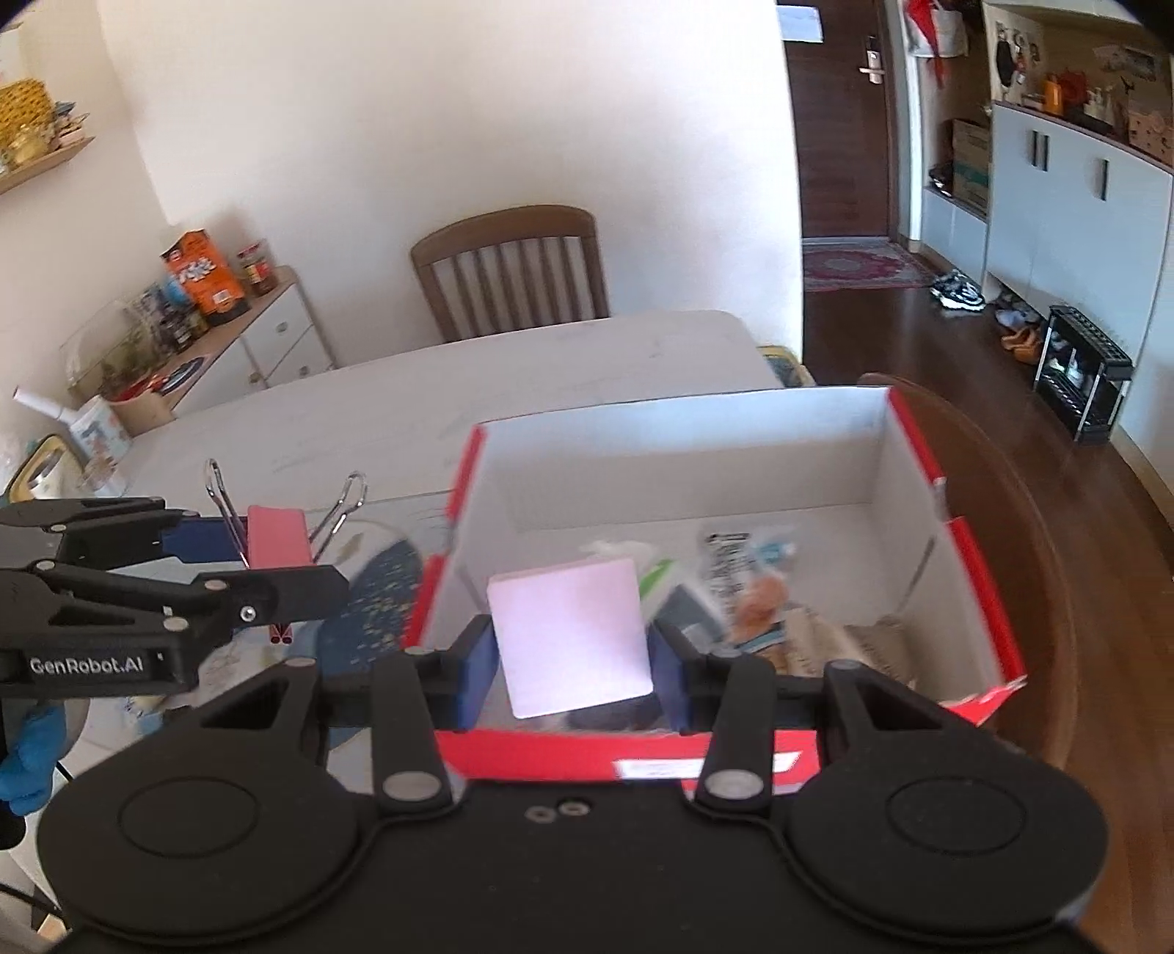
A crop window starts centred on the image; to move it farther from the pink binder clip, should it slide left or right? right
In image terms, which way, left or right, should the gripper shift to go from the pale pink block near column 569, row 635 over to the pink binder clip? left
